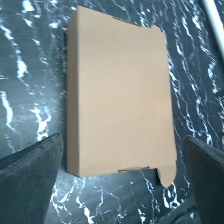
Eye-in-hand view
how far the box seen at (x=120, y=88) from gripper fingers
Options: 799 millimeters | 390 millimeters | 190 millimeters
190 millimeters

